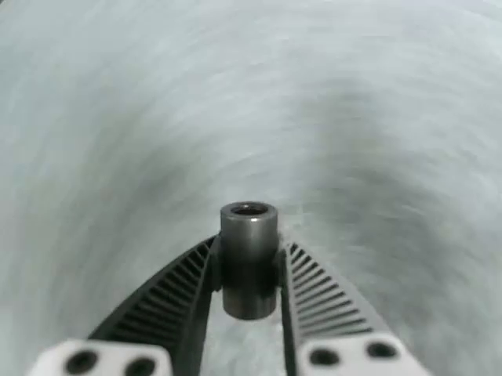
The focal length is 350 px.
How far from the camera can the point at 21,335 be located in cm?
26.7

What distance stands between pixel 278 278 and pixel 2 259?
274 millimetres

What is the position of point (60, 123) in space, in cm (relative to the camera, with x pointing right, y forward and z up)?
(-17.7, 32.9, 6.0)

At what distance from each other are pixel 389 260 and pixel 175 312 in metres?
0.195

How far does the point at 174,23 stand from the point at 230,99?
111 millimetres

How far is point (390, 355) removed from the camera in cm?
7.2

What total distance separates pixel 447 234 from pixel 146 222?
22.4cm

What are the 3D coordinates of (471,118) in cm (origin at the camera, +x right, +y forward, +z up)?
(17.2, 27.7, 5.4)

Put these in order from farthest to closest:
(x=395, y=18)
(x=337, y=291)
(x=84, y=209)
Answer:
(x=395, y=18) → (x=84, y=209) → (x=337, y=291)

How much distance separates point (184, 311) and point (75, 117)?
11.56 inches

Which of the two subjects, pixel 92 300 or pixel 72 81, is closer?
pixel 92 300

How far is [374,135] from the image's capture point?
11.12 inches

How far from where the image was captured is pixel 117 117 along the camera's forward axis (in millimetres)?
323

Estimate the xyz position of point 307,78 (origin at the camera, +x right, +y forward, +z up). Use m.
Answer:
(0.049, 0.310, 0.096)

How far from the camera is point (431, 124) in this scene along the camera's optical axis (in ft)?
0.916

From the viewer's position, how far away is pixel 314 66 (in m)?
0.314

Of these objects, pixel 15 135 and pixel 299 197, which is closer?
pixel 299 197

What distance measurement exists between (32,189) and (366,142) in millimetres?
286

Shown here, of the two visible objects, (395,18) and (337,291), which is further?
(395,18)

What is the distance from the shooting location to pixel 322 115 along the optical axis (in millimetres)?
295

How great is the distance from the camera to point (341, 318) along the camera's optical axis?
0.085 metres

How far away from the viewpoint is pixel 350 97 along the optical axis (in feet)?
0.977

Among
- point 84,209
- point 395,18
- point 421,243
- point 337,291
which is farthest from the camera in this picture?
point 395,18
